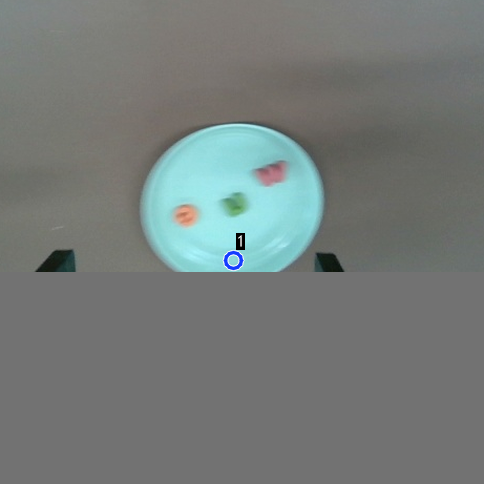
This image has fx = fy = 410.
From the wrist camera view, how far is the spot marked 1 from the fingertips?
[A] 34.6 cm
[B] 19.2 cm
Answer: A
